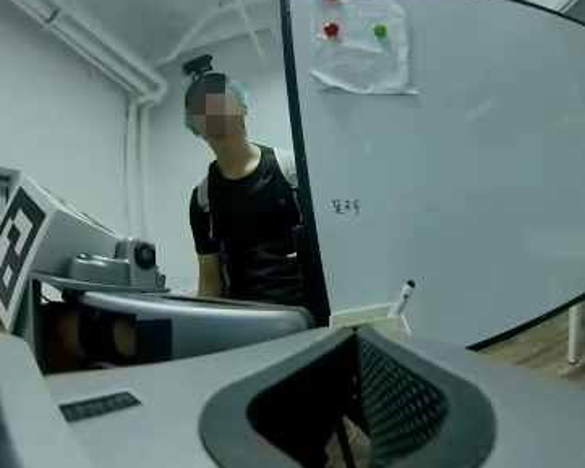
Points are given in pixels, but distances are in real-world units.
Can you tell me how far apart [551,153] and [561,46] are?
1.326ft

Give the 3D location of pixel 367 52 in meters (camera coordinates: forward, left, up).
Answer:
(0.404, -0.134, 0.371)

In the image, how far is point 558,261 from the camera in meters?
0.365

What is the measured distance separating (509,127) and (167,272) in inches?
119.73

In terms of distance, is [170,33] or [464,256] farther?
[170,33]

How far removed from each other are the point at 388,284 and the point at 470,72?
50.4cm

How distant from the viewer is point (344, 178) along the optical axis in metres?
0.428

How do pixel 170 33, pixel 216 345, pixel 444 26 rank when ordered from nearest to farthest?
pixel 216 345
pixel 444 26
pixel 170 33

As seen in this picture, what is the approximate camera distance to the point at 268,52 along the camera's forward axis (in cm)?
241.2

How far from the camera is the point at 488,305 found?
0.398 meters

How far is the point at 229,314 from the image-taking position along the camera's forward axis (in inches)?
4.03

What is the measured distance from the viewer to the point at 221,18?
2230 mm

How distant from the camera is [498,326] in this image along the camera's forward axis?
0.395m

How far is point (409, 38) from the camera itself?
38.7 centimetres

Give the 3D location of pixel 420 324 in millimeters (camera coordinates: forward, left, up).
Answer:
(420, -238, -184)

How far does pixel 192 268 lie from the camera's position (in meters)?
2.653

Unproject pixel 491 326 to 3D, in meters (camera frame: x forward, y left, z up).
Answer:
(0.398, -0.408, -0.214)

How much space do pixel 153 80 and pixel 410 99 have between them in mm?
2957

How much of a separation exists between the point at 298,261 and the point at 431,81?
45.4cm

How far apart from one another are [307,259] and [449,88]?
18.14 inches

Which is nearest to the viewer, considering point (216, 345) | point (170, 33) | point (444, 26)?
point (216, 345)

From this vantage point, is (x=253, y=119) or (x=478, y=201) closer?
(x=478, y=201)

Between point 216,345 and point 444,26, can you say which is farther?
point 444,26
